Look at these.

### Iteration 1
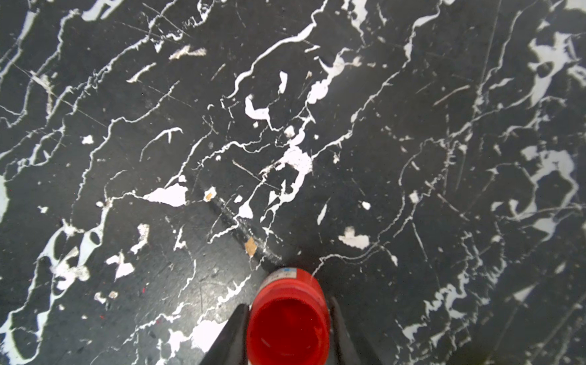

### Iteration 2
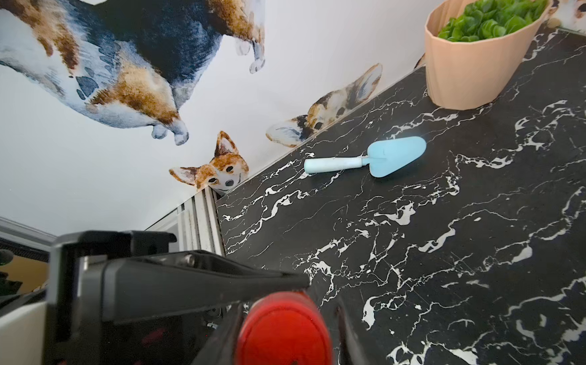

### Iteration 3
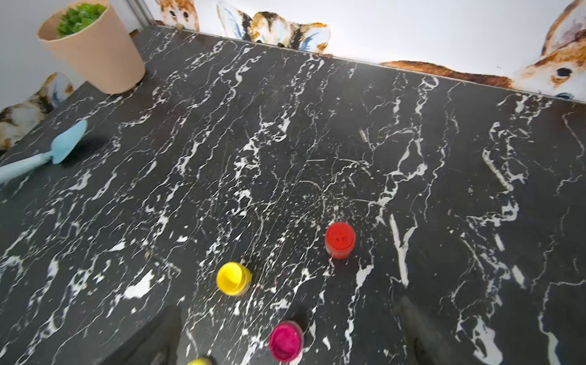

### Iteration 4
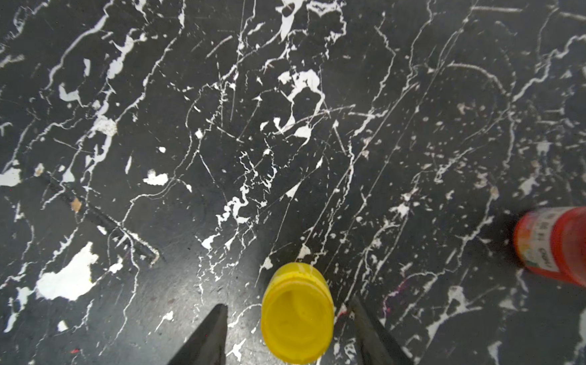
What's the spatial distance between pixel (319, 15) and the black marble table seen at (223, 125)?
That's roughly 86 millimetres.

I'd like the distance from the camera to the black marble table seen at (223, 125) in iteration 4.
It's 135 millimetres away.

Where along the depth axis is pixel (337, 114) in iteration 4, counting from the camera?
132 millimetres from the camera.

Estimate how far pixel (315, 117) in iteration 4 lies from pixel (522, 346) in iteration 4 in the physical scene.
I'd say 156 millimetres.

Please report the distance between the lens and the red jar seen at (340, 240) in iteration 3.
Somewhere near 249 millimetres.

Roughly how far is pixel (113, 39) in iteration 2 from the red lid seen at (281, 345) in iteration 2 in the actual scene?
Looks like 406 millimetres.

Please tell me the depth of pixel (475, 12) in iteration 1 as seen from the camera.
It's 119 millimetres away.

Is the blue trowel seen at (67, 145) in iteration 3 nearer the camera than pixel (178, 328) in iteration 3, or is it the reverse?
Pixel (178, 328) in iteration 3, I think.

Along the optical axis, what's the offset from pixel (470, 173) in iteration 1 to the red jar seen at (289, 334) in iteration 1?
Around -23 millimetres, I think.

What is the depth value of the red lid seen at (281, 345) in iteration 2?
I'd estimate 76 millimetres.

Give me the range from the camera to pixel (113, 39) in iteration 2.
Its depth is about 307 millimetres.

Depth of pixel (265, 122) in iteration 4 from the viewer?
About 134 millimetres.

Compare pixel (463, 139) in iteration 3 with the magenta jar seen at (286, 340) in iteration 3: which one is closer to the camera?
The magenta jar seen at (286, 340) in iteration 3, I think.

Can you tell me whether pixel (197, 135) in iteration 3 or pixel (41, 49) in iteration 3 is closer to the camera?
Pixel (197, 135) in iteration 3 is nearer.

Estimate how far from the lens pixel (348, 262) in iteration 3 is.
That's 270 millimetres.

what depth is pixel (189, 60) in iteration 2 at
Depth: 355 millimetres.

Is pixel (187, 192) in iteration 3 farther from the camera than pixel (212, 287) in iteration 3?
yes

